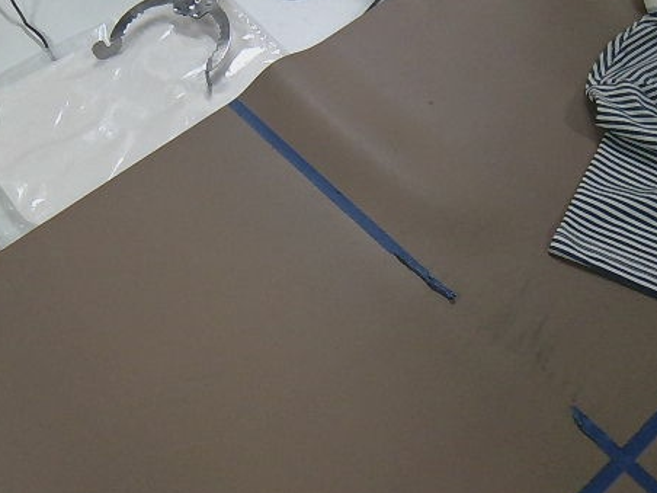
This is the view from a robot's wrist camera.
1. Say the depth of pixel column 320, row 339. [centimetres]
roughly 46.5 centimetres
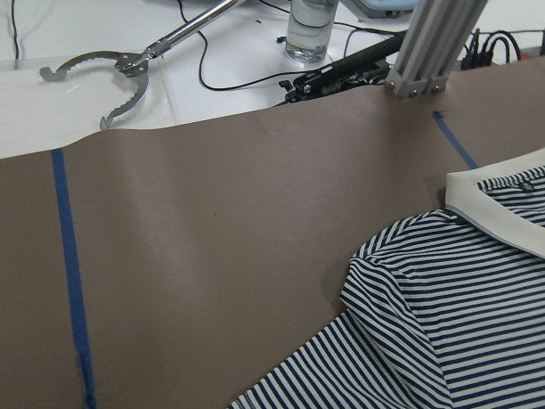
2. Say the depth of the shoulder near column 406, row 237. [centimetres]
roughly 37.2 centimetres
